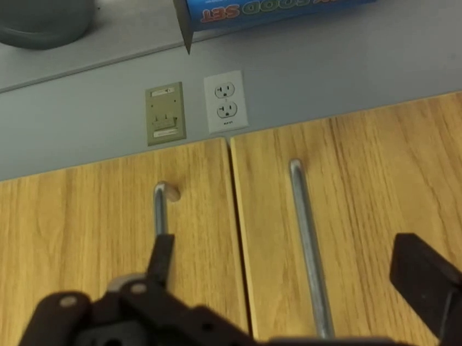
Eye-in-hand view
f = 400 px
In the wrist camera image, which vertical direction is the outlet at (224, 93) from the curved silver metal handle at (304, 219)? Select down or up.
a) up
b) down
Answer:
a)
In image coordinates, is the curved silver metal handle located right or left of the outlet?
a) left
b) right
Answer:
b)
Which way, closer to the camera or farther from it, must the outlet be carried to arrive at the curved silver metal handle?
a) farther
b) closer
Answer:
b)
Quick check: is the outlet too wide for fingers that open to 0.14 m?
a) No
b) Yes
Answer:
a)
